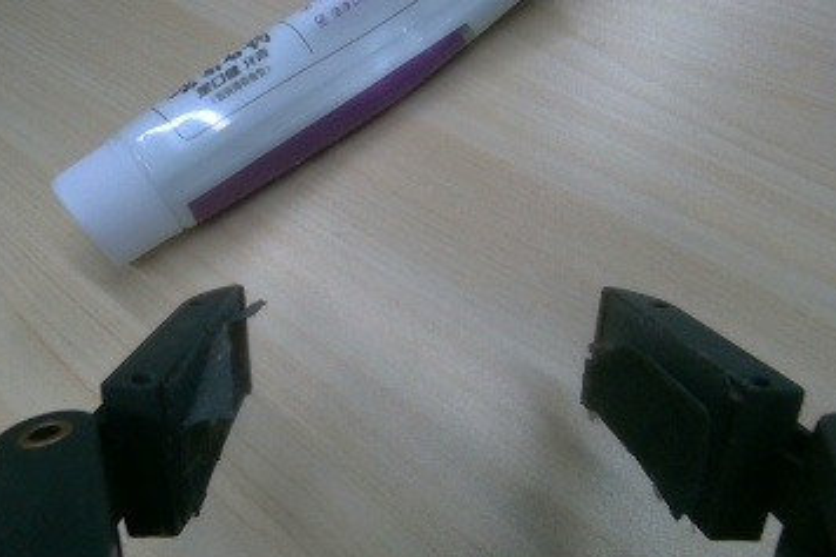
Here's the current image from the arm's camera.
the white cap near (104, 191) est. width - 2 cm
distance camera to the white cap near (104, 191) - 12 cm
